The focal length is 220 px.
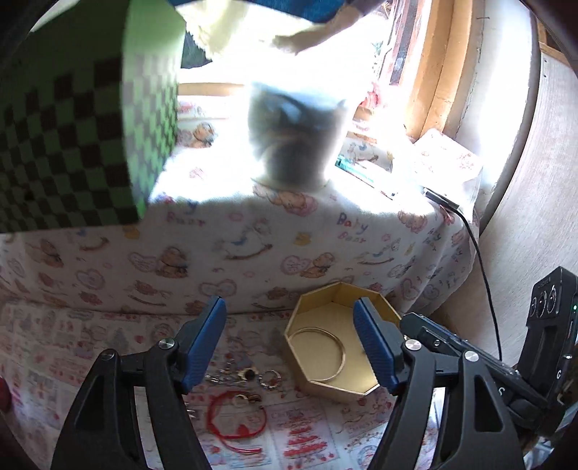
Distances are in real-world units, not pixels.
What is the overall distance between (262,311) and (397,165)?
0.769ft

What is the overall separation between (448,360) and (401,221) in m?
0.146

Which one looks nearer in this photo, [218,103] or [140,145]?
[140,145]

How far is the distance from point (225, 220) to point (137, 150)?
75 millimetres

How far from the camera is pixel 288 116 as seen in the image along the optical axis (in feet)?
0.405

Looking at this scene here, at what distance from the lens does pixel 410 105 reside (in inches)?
10.54

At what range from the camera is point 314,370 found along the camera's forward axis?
0.631 feet

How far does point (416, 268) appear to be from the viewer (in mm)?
258

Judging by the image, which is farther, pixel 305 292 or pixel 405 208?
pixel 305 292

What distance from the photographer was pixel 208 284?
185 millimetres

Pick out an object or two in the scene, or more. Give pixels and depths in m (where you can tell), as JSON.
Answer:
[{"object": "thin gold bangle", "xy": [318, 352]}, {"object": "cushion", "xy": [253, 249], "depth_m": 0.173}, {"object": "red cord bracelet", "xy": [238, 419]}, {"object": "ring", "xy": [270, 379]}, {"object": "gold octagonal box", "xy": [337, 347], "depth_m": 0.215}, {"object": "printed cloth", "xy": [314, 444]}]

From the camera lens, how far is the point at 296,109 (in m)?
0.120

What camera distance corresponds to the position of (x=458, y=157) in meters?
0.234

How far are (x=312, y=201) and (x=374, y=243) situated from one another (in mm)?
76

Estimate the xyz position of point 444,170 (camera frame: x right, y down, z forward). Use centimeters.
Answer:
(23.2, -10.4, 25.6)

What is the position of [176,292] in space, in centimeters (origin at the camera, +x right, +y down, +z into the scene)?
(-10.3, 4.8, 18.4)

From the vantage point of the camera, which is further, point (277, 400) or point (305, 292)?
point (305, 292)

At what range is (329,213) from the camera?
0.162 meters
